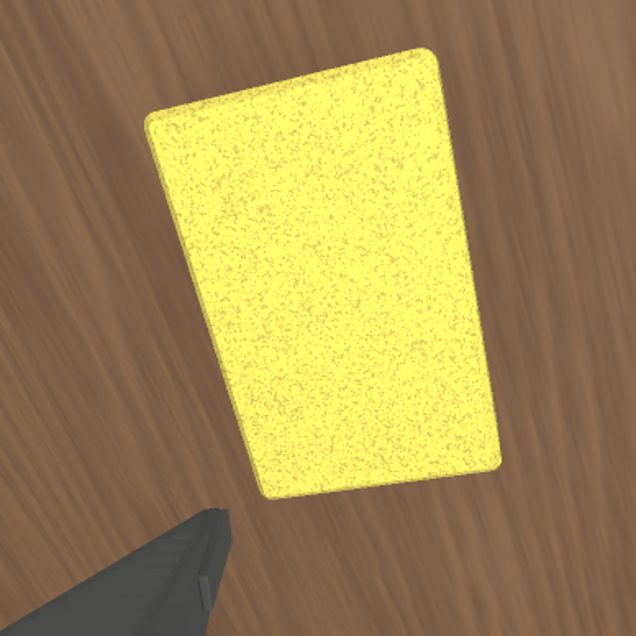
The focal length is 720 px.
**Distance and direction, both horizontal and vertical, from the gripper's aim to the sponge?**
left 2.1 centimetres / up 3.2 centimetres

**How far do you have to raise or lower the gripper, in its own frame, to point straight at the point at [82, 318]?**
up 0.7 centimetres

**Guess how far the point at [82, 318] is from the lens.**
21.6 centimetres

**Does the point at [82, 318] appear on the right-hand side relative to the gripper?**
no

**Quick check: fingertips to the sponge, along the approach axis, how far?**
5.2 centimetres

